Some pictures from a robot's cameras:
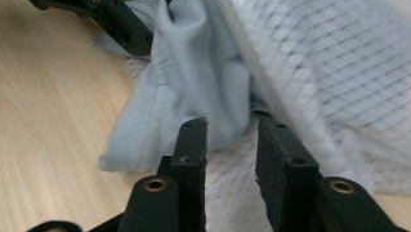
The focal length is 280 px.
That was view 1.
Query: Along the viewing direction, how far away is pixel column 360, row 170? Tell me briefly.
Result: 0.156 m, roughly.
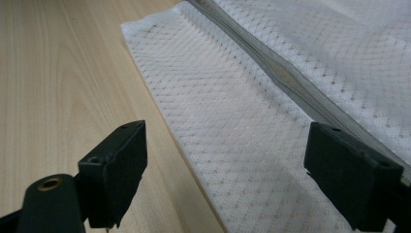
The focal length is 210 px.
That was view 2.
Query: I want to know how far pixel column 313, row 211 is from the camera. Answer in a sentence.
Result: Its depth is about 0.104 m.
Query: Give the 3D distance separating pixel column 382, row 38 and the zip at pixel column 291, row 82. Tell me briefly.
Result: 0.099 m or so.
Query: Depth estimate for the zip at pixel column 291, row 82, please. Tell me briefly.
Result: Around 0.135 m.
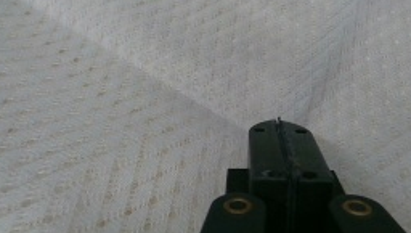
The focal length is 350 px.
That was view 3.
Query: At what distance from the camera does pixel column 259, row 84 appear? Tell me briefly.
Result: Somewhere near 0.158 m.
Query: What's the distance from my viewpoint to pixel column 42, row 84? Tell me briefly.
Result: Estimated at 0.159 m.
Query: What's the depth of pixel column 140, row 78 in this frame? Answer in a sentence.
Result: The depth is 0.163 m.
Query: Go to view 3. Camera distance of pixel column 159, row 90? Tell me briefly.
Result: Close to 0.159 m.
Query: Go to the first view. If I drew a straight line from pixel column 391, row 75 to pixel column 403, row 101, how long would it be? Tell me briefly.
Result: Around 0.016 m.
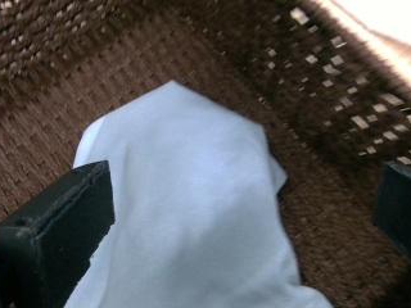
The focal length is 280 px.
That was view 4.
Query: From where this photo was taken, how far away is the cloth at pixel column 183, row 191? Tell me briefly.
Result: 0.201 m.
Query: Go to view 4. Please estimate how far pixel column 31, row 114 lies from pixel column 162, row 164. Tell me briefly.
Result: Somewhere around 0.135 m.
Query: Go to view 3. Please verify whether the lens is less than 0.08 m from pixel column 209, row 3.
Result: No.
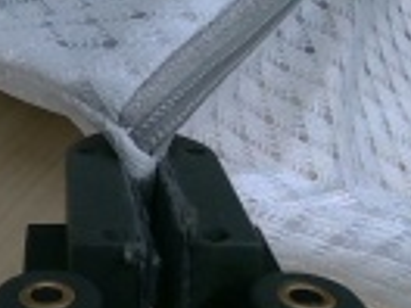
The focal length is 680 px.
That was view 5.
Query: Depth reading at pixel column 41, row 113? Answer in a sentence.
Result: It's about 0.176 m away.
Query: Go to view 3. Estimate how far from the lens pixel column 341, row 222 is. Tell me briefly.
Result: Approximately 0.063 m.
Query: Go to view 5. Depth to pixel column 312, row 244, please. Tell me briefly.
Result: Roughly 0.129 m.
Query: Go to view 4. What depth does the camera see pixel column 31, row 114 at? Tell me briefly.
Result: About 0.253 m from the camera.
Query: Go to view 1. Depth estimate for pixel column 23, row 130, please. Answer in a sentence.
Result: I'd say 0.184 m.
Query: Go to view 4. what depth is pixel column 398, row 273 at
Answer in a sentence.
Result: I'd say 0.192 m.
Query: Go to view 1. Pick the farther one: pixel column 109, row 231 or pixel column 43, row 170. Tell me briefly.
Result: Looks like pixel column 43, row 170.
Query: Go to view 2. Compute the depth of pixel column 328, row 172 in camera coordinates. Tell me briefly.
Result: Around 0.077 m.
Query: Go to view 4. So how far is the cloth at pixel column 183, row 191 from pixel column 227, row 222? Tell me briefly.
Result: About 0.038 m apart.
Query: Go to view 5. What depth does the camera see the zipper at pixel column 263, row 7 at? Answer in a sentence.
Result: It's about 0.135 m away.
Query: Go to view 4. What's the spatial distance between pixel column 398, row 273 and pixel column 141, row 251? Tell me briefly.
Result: 0.184 m
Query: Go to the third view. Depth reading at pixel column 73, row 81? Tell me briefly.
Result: About 0.161 m from the camera.
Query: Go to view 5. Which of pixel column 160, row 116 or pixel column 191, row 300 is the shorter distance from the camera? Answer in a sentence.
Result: That's pixel column 191, row 300.
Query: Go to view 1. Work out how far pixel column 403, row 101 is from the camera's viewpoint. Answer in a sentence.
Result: The depth is 0.153 m.
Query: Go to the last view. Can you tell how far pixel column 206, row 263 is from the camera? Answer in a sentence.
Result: Its depth is about 0.079 m.
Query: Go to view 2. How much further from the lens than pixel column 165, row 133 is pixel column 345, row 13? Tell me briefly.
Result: Something like 0.051 m.
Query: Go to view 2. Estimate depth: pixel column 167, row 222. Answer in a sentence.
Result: It's about 0.108 m away.
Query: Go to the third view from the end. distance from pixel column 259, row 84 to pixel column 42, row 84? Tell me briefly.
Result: 0.095 m or so.
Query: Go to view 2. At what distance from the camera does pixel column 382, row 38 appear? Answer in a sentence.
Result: Its depth is about 0.166 m.
